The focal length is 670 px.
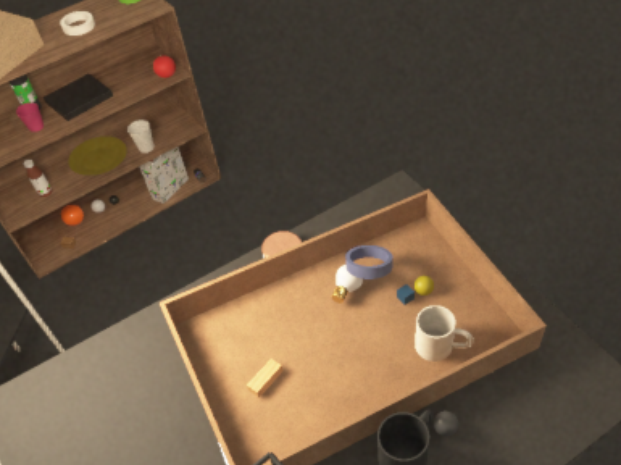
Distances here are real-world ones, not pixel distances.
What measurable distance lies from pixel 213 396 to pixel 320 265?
35.4 cm

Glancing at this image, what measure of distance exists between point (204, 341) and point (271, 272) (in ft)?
0.63

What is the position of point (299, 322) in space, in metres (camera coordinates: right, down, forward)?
(-0.023, 0.177, 1.312)

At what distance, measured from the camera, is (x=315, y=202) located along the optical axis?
108.51 inches

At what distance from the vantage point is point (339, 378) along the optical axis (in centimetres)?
121.9

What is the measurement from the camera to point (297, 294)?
4.454 ft

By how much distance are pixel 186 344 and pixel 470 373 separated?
0.55 meters

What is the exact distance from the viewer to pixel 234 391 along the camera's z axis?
122.4cm

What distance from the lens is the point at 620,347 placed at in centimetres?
216.9

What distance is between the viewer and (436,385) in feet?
3.69

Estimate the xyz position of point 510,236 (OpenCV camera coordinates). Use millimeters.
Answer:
(770, 15, 2537)

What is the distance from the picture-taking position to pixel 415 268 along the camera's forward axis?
1372 mm

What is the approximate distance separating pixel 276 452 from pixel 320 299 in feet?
1.08

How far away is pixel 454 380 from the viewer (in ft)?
3.76

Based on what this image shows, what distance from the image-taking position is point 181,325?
133.5 cm

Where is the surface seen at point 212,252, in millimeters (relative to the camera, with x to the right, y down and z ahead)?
(-382, 80, 2628)
